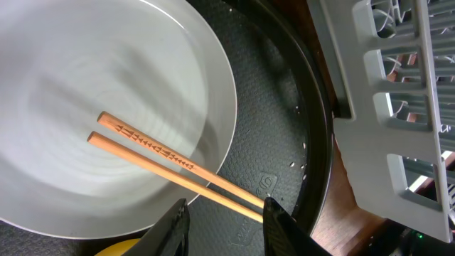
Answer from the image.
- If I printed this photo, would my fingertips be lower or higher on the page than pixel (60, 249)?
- The fingertips are higher in the photo.
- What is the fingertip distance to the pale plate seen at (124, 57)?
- 137 millimetres away.
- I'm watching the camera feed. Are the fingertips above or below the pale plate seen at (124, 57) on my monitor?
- The fingertips appear below the pale plate seen at (124, 57) in the photo.
